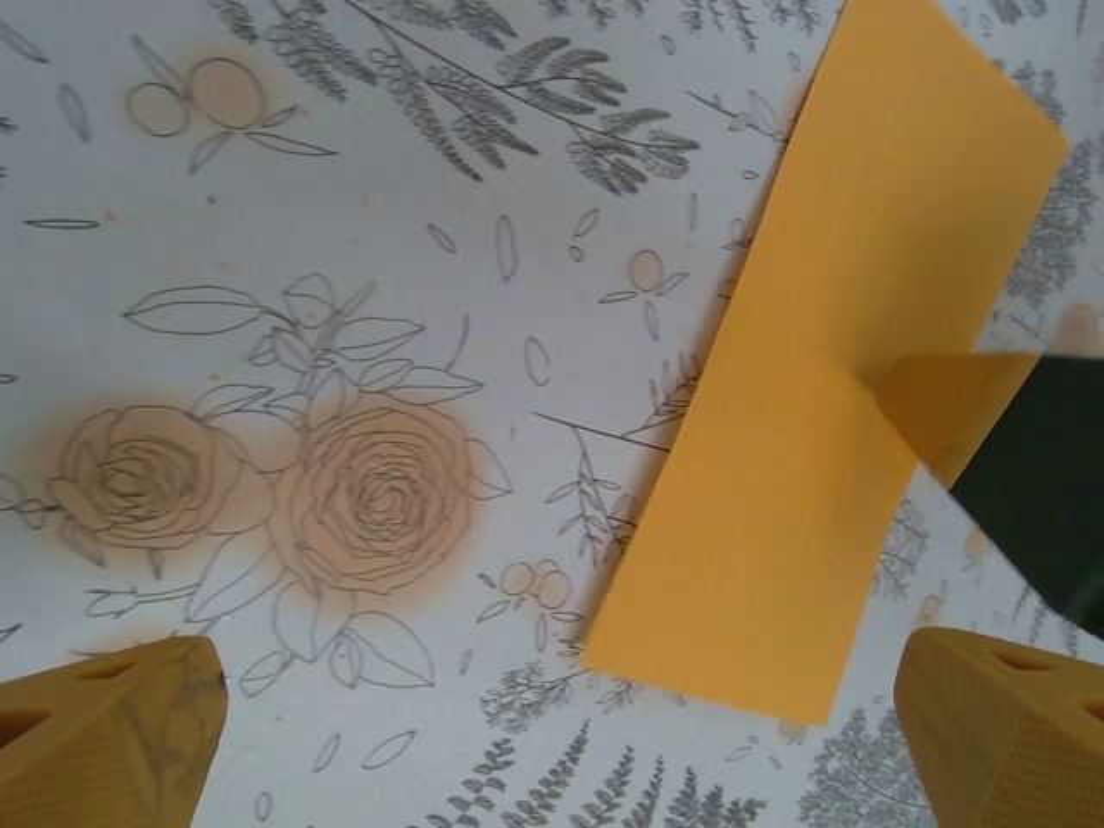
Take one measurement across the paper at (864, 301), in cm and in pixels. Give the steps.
Actual span ≈ 20.0 cm
Endpoints: (703, 698), (969, 45)
Span in pixels = √((969 - 703)² + (698 - 45)²) = 705 px
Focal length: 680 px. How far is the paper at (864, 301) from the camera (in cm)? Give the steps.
Depth = focal length · actual span / span in pixels = 680 · 20.0 / 705 = 19.3 cm
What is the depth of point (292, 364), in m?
0.12
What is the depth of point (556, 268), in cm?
14.6
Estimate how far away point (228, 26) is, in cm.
11.1
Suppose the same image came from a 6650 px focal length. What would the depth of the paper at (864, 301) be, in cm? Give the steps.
Depth = focal length · actual span / span in pixels = 6650 · 20.0 / 705 = 188.7 cm
